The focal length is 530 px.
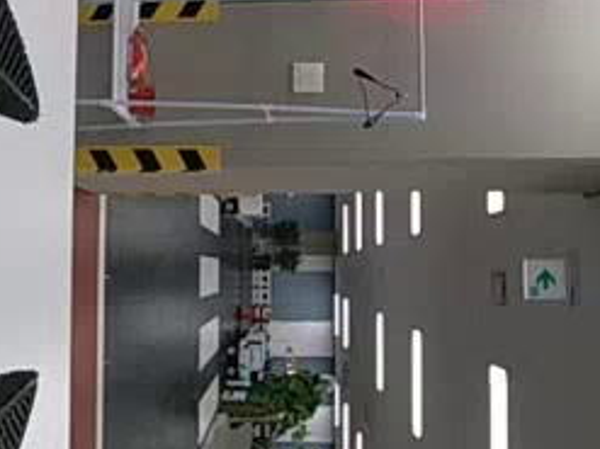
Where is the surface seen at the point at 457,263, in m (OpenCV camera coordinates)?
(1.440, 0.365, 5.027)

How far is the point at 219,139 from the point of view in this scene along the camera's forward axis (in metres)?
2.13

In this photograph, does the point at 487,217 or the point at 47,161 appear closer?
the point at 47,161

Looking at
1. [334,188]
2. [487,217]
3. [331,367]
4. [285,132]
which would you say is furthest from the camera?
[331,367]

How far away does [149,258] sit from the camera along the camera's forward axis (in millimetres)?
4115

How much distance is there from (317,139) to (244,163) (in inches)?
12.15

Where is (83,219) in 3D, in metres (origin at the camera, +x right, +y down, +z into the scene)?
(-1.158, -0.027, 2.714)

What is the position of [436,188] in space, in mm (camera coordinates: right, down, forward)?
(682, -183, 2775)

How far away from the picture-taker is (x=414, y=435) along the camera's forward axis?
6554 mm

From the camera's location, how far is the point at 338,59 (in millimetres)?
2187

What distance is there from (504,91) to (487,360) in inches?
108.43

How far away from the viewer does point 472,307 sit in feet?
15.23

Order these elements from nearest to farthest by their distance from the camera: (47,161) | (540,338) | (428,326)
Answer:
(47,161), (540,338), (428,326)

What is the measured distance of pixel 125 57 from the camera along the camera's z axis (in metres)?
1.89

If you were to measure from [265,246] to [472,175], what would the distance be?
7292 mm

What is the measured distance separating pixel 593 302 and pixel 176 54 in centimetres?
245.5

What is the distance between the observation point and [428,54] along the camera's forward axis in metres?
2.20

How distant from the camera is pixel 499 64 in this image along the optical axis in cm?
219.5

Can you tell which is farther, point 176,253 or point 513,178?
point 176,253

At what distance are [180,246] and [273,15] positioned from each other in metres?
3.55

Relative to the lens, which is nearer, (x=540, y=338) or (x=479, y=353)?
(x=540, y=338)

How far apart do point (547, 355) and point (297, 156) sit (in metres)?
2.24

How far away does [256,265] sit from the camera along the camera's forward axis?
31.529ft
